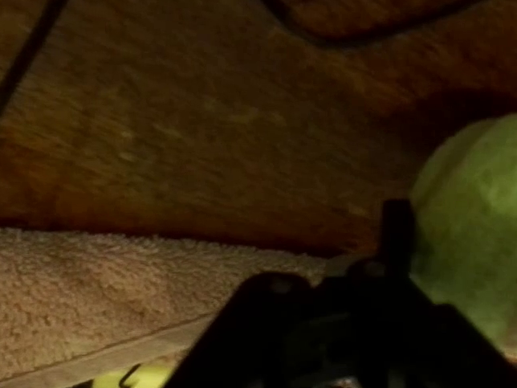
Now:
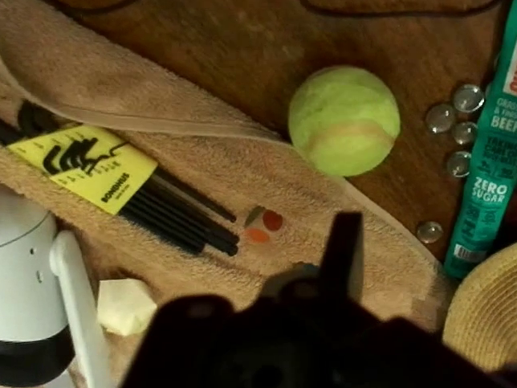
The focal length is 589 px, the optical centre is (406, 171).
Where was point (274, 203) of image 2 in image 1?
hidden
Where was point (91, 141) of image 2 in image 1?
[87, 383]
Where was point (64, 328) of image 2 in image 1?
out of view
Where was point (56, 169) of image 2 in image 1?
out of view
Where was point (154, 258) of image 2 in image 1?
out of view
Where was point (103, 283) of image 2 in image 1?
out of view
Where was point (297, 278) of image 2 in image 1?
on the gripper
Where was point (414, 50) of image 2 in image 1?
out of view
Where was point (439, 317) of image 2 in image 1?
out of view
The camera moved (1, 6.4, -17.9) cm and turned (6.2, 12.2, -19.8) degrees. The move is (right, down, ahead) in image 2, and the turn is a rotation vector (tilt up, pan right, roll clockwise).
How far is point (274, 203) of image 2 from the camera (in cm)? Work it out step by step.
Same point in image 1: hidden, so can't triangulate
Estimated depth ~ 38.6 cm
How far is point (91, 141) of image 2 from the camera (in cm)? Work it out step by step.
Same point in image 1: (87, 383)
Lens distortion: small
Corrected for the turn = (87, 383) rotated by (-6.2, -12.2, 19.8) degrees = (-198, 328)
Parallax in x = -198 - 91 = -289 px
Pixels from centre = -198 - 406 = -604 px
Depth = (focal length * move right - pixels from centre * move ahead) / parallax = (589 * 1 - (-604) * (-17.9)) / (-289) = (589 - 10811.6) / (-289) = -10222.6 / (-289) = 35.4 cm
